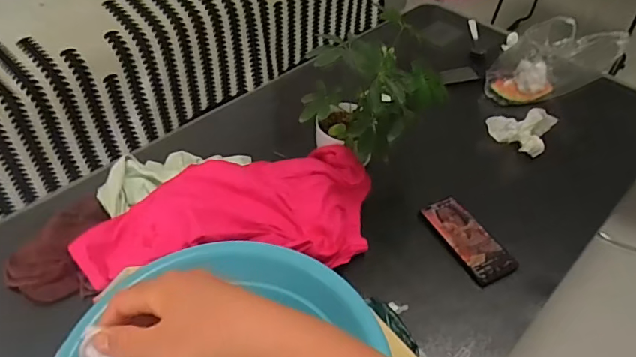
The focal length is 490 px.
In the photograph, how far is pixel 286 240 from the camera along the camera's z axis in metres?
0.708

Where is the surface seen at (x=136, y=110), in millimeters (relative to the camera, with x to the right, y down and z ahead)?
(-511, -191, 1380)

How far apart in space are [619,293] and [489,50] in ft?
2.942

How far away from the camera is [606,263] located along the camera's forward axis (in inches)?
58.39

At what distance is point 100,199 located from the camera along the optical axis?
0.762m

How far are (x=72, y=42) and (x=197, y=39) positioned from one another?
33.4 centimetres

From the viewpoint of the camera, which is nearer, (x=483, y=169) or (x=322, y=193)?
(x=322, y=193)

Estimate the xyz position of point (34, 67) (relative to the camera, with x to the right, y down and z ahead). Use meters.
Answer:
(-0.674, -0.265, 1.171)

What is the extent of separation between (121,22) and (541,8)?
209.8cm

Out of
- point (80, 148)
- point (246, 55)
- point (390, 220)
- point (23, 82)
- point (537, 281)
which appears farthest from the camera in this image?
point (246, 55)

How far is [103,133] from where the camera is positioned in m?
1.339

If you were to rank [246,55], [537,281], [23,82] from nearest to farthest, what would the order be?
1. [537,281]
2. [23,82]
3. [246,55]

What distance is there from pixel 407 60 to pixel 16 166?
3.241 ft

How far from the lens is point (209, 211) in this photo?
2.257 ft

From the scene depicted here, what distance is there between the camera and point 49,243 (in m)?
0.722

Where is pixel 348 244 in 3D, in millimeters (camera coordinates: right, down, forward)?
(46, 101, 747)

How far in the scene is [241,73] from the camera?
5.218ft

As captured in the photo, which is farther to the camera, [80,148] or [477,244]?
[80,148]

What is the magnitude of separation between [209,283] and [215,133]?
2.557 feet

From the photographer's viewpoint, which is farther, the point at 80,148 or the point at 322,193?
the point at 80,148

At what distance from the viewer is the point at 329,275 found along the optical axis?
570 mm

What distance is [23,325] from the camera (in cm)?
68.7

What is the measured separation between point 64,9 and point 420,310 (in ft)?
3.859
